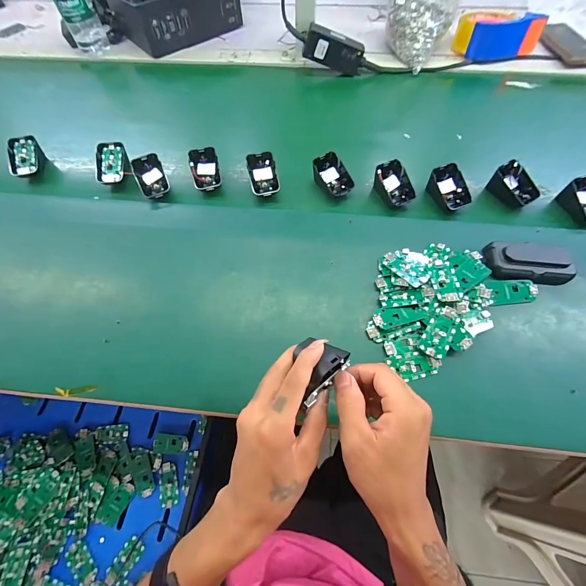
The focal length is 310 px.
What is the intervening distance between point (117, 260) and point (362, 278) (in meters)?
0.349

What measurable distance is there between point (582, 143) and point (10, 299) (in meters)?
0.986

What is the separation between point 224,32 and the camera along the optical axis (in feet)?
2.395

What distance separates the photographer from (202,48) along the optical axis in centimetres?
71.3

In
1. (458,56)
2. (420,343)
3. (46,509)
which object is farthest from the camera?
(458,56)

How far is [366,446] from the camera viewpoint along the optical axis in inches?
9.26

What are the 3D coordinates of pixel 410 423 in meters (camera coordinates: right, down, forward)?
(0.087, 0.097, 0.230)

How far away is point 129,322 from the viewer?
0.405 meters

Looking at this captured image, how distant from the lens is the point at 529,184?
0.473m

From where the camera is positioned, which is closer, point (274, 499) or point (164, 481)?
point (274, 499)

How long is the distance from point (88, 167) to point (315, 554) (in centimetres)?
69.3

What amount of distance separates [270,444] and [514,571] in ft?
3.519

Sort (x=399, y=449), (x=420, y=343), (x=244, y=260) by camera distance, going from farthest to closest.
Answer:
(x=244, y=260) → (x=420, y=343) → (x=399, y=449)

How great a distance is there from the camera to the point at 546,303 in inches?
15.93

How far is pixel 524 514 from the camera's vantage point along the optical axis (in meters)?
0.810

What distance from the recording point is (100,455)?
536mm

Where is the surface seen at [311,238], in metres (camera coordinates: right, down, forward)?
(0.027, -0.079, 0.446)

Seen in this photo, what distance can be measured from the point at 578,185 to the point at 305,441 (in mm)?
535

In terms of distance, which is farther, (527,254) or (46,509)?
(46,509)

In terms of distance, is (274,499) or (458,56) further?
(458,56)

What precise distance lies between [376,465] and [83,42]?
967 millimetres

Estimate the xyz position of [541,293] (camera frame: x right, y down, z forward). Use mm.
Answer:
(322, 1, 406)

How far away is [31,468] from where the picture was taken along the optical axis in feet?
1.733
